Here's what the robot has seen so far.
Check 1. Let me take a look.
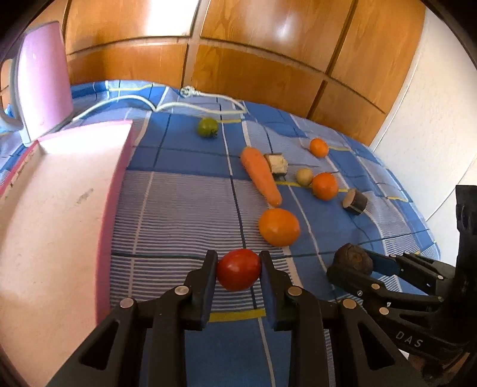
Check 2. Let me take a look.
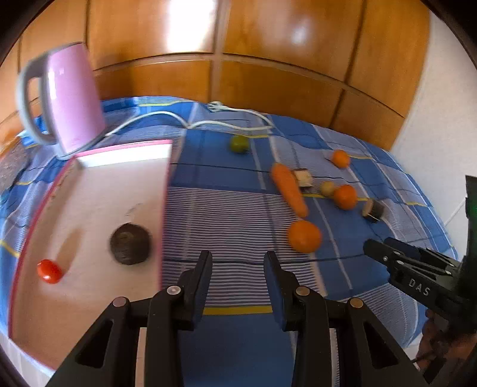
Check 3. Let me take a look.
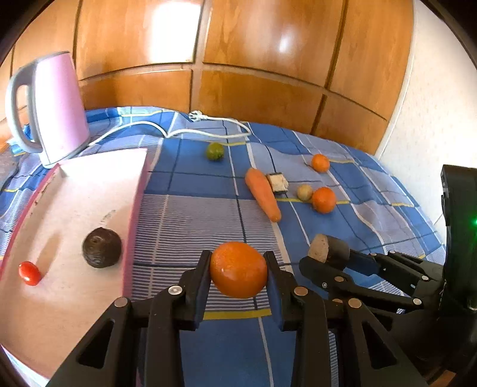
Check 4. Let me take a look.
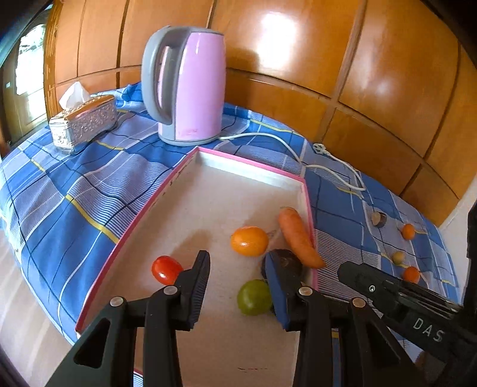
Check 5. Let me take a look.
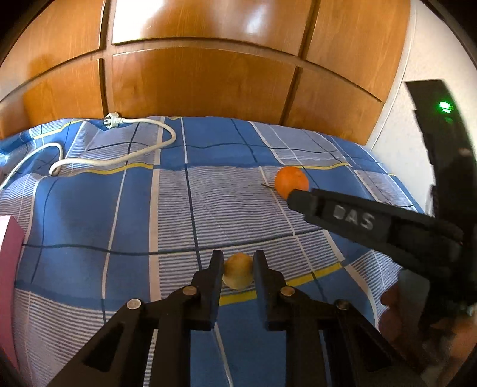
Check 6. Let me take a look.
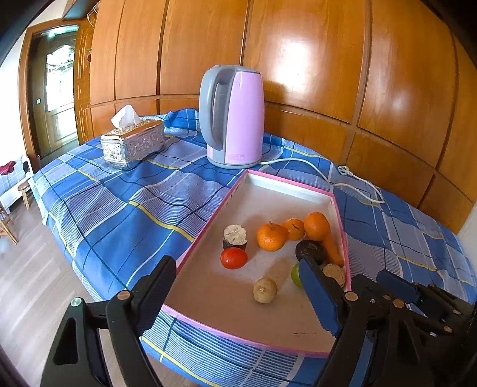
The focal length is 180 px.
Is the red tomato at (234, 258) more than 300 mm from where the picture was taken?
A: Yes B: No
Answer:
B
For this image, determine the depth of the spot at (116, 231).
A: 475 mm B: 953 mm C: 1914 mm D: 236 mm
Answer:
D
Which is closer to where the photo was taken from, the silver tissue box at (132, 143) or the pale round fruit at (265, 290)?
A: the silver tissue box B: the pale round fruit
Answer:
B
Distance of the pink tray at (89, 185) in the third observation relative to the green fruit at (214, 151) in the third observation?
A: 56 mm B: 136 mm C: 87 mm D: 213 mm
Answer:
D
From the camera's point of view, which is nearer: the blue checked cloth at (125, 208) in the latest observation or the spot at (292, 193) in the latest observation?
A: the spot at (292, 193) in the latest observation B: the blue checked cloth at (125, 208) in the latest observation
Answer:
B
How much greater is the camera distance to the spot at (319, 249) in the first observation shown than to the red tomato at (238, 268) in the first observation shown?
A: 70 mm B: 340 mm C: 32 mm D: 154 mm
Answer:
A
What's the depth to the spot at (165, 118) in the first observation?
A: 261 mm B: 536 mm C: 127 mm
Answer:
A
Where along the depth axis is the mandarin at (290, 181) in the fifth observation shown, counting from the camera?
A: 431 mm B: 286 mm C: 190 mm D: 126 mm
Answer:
C
